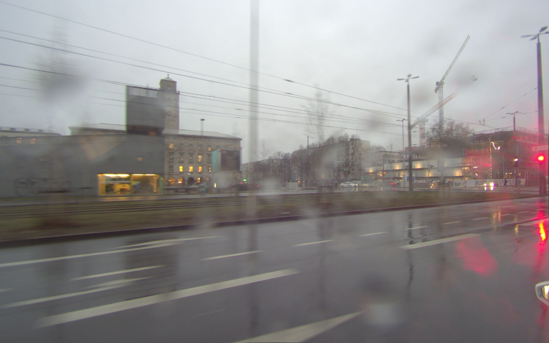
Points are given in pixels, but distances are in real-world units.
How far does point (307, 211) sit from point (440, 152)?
12440 mm

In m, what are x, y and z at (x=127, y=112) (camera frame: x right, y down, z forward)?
(-18.96, -7.53, 35.83)

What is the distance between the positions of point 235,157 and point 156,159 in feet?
63.0

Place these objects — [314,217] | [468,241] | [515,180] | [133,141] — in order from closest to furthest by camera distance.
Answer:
[468,241]
[314,217]
[515,180]
[133,141]

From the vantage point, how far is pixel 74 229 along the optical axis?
7754mm

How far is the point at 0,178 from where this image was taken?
98.6 ft

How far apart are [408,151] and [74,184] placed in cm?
4134

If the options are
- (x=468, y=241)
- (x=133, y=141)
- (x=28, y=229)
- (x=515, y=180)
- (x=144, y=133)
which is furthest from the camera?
(x=144, y=133)

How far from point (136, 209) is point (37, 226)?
527cm

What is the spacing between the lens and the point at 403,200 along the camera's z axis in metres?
16.3

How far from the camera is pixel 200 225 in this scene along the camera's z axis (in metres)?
8.29

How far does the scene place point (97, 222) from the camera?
357 inches

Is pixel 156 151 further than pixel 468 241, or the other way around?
pixel 156 151

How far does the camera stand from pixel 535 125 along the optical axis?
25996 mm

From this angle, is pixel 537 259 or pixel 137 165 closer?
pixel 537 259

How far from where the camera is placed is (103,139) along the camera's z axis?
113ft

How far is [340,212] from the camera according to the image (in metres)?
11.3

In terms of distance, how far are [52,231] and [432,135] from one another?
20.5 metres

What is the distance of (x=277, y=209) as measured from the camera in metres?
12.3

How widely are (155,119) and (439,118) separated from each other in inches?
1292

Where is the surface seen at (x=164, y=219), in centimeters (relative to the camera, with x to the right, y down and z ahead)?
(-387, 151, 971)

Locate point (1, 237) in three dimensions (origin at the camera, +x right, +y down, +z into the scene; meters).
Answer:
(-6.45, 1.45, 6.60)

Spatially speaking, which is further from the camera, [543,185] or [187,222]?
[543,185]
